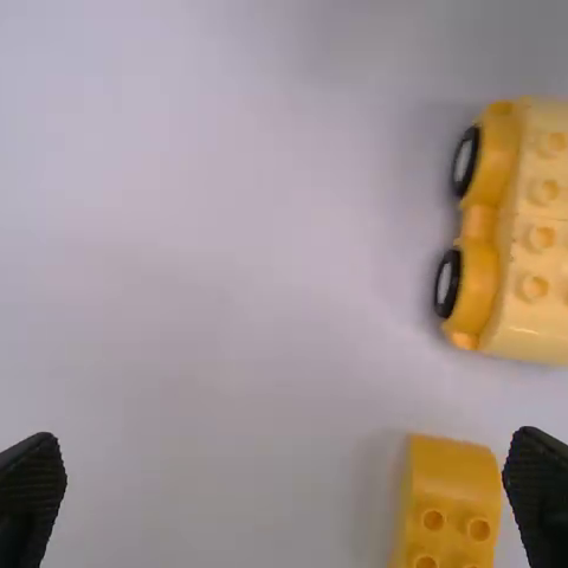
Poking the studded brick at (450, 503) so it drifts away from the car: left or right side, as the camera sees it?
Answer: right
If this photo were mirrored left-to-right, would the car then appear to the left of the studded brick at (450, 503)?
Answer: yes
